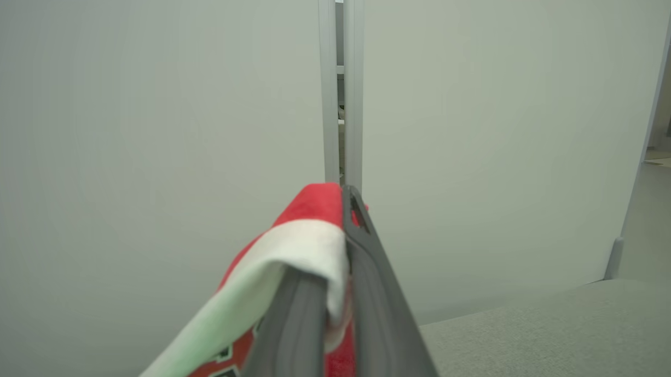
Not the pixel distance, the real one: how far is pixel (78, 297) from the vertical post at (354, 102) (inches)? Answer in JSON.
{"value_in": 26.5}
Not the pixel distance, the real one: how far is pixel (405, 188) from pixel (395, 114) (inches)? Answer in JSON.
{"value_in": 6.6}
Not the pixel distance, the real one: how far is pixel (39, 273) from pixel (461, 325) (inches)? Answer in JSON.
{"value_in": 29.6}
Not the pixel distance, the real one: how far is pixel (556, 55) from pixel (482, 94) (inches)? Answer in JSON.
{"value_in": 8.8}
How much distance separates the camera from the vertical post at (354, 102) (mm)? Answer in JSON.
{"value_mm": 538}
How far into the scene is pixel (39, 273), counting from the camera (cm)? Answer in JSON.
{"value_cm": 46.8}
